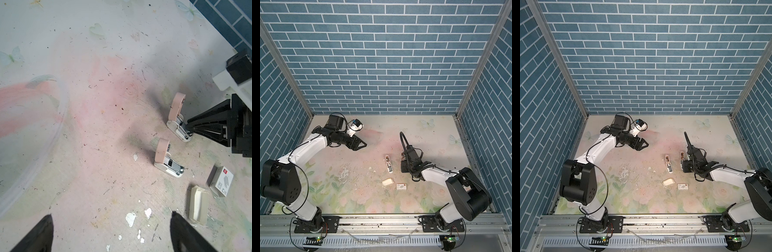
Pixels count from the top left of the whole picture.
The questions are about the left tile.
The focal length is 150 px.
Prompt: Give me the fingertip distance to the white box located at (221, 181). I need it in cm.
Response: 32.6 cm

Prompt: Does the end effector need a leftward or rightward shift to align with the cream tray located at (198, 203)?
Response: right

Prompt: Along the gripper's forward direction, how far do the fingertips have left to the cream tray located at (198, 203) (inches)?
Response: 5.4 in

